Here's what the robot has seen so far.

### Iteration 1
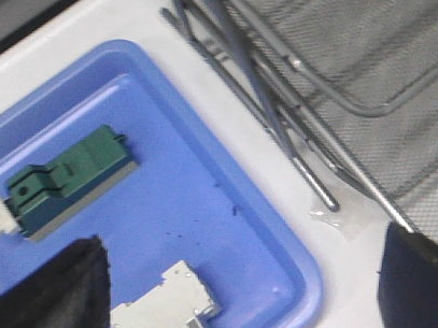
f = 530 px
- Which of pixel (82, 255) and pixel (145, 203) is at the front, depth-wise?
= pixel (82, 255)
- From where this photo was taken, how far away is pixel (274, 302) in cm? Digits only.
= 42.3
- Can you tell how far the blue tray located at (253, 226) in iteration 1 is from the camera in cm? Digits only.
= 44.6
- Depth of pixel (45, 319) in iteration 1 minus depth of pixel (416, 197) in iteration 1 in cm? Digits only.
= -34.6

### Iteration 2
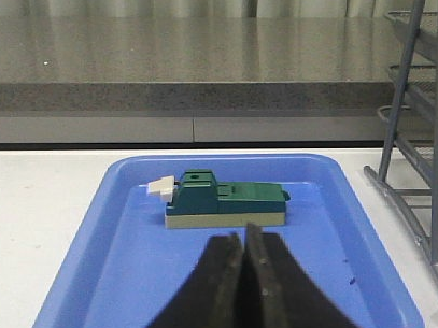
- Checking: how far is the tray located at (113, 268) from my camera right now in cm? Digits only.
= 46.6
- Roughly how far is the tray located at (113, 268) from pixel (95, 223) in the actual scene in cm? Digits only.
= 4.6
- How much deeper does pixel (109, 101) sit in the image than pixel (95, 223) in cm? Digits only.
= 21.6
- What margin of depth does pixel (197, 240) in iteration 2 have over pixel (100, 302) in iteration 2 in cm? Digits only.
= 8.1
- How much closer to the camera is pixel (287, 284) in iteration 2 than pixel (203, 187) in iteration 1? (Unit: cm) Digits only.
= 38.5
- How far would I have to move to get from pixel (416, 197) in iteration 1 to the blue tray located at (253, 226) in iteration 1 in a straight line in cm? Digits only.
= 13.7
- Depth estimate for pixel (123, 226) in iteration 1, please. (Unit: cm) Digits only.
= 47.9
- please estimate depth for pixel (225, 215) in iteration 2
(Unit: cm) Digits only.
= 52.2
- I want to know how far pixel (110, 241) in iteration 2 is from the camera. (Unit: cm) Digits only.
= 50.0
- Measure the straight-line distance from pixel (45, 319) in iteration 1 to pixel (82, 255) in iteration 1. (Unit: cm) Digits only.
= 1.9
